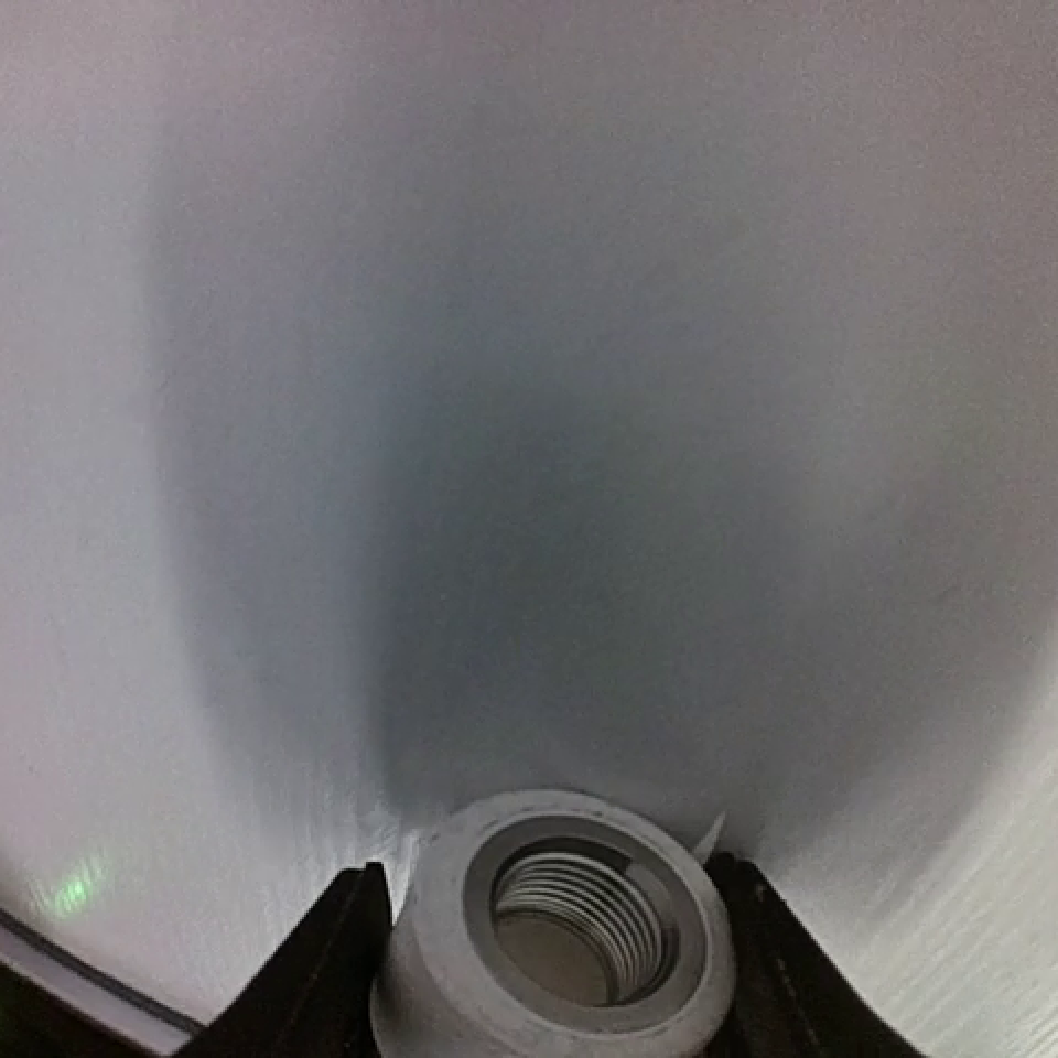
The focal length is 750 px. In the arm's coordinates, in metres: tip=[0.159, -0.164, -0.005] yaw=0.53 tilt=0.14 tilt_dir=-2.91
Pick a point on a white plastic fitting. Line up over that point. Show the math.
White plastic fitting: at (560, 931)
Spot straight below the gripper: (556, 895)
Gap right in the image ≈ 0.002 m
Gap up in the image ≈ 0.005 m, ignoring height (the point only appears below the landing spot because of the viewpoint)
Image right, in the arm's axes = (cos(yaw), sin(yaw)) = (cos(0.53), sin(0.53)) = (0.863, 0.506)
Image up, in the arm's axes = (-sin(yaw), cos(yaw)) = (-0.506, 0.863)
Move = gap right × image right + gap up × image up = 0.002 × (0.863, 0.506) + 0.005 × (-0.506, 0.863) = (-0.001, 0.005) m
New position = tip + move = (0.159, -0.164) + (-0.001, 0.005) = (0.158, -0.159) m
Length of the move = √((-0.001)² + 0.005²) = 0.005 m
Lined up already (within 0.02 m)? 0.005 < 0.02, so yes
